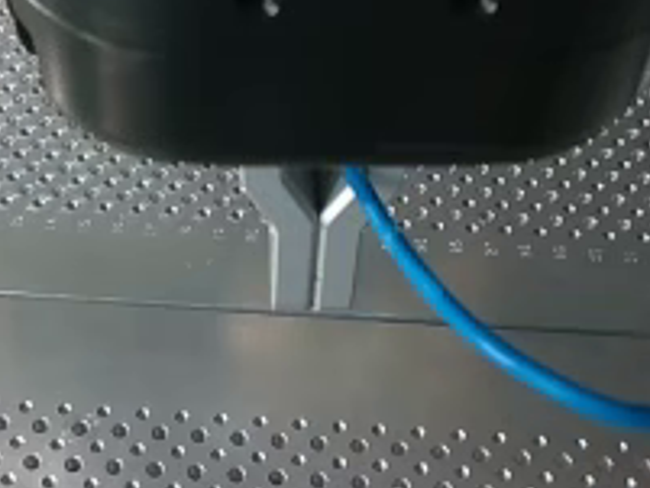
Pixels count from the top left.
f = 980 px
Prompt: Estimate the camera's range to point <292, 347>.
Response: 0.527 meters.

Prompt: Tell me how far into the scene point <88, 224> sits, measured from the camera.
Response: 0.571 meters.

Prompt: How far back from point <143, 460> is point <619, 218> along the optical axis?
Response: 0.133 meters.

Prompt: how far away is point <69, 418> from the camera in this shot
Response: 0.487 meters.

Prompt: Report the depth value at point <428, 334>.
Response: 0.540 meters.

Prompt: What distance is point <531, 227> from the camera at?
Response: 0.597 meters.

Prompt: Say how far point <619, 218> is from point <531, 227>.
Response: 0.055 meters.

